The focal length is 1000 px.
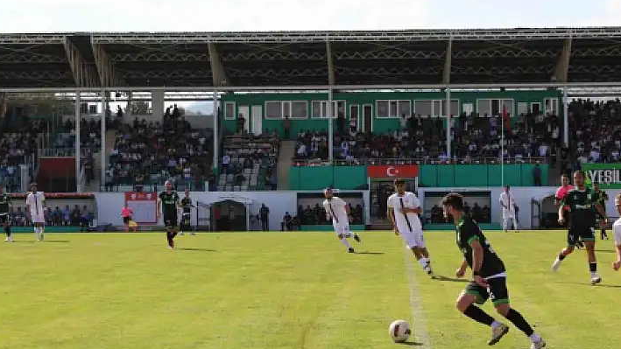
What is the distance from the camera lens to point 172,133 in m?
67.5

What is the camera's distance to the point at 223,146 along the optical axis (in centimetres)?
6770

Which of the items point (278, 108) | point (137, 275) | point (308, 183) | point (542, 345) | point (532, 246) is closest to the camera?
point (542, 345)

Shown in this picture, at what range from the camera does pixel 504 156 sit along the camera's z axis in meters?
61.7

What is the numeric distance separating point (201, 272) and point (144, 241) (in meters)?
17.1

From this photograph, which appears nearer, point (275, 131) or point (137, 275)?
point (137, 275)

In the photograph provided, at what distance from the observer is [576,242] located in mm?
20935

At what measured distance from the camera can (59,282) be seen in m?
19.7

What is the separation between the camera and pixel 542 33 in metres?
60.2

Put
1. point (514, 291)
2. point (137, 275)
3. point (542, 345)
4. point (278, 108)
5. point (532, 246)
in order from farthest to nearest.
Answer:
point (278, 108) > point (532, 246) > point (137, 275) > point (514, 291) > point (542, 345)

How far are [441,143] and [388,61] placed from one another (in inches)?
268

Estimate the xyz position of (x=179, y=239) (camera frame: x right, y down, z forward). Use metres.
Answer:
(-5.26, 2.60, 40.41)

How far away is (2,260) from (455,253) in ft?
40.5

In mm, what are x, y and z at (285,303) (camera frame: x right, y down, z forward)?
(-381, 1999, 15555)

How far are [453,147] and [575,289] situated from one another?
4712 cm

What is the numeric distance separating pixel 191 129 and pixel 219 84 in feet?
17.6

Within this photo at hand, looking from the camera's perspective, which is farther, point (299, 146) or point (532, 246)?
point (299, 146)

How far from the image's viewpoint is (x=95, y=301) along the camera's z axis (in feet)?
52.8

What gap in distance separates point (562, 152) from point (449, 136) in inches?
279

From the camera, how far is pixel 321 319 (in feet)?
44.4

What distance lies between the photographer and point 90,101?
228 feet

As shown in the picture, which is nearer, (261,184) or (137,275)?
(137,275)

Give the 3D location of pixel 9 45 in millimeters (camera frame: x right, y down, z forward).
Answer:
(-18526, -7959, 62904)
